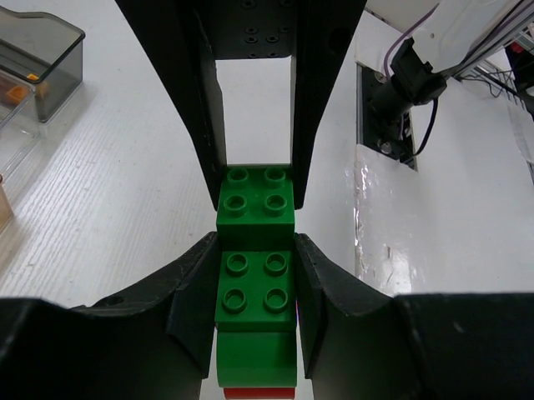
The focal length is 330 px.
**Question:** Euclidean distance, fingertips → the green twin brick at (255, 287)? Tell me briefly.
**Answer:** The green twin brick at (255, 287) is located 0.026 meters from the end effector's fingertips.

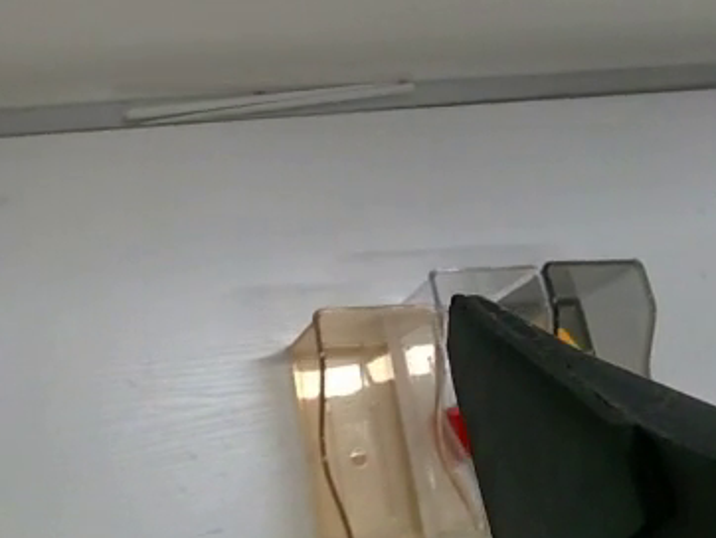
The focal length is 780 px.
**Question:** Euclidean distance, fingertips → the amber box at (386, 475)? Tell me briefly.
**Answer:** The amber box at (386, 475) is located 0.380 meters from the end effector's fingertips.

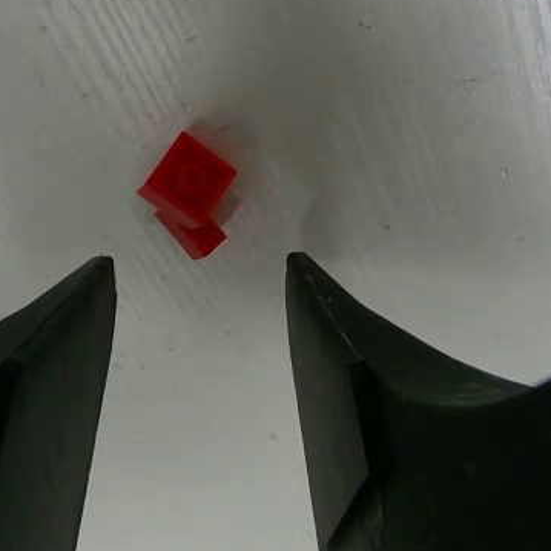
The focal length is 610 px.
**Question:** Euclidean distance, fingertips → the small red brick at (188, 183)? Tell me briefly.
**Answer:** The small red brick at (188, 183) is located 0.021 meters from the end effector's fingertips.

